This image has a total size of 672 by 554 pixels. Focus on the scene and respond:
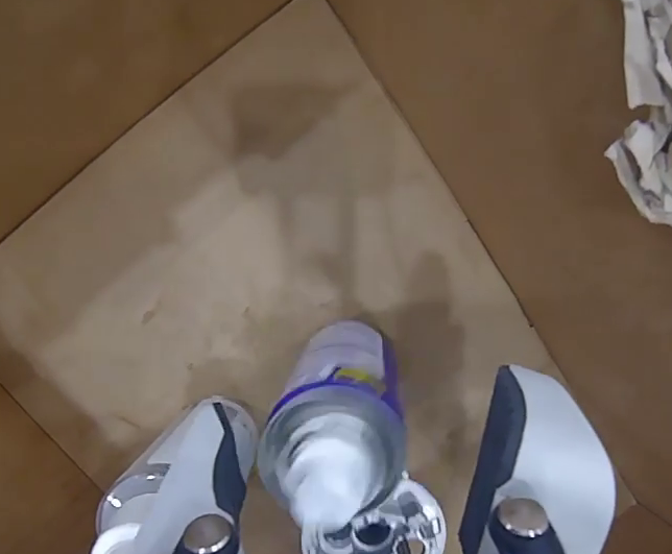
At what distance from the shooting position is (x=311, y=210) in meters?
0.23

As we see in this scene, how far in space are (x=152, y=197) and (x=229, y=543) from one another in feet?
0.58

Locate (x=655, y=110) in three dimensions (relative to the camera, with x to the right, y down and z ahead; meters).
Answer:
(0.056, -0.030, 0.090)

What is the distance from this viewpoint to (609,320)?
15.3 centimetres

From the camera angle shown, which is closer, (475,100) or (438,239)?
(475,100)

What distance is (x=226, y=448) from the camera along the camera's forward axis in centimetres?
10.3

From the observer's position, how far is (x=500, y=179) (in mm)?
170

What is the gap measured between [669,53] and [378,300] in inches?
6.43

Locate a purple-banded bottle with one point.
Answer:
(341, 377)

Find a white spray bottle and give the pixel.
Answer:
[116, 510]

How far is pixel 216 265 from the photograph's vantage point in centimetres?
23.3

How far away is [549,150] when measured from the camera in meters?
0.13

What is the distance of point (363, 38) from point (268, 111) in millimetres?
49

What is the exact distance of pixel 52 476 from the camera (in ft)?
0.71

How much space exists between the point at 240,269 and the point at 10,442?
0.12m

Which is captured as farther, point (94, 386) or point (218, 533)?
point (94, 386)

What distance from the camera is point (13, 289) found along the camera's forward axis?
0.750 ft

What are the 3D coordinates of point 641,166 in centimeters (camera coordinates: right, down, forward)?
(5.6, -2.1, 9.3)

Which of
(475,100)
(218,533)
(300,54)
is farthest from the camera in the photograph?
(300,54)
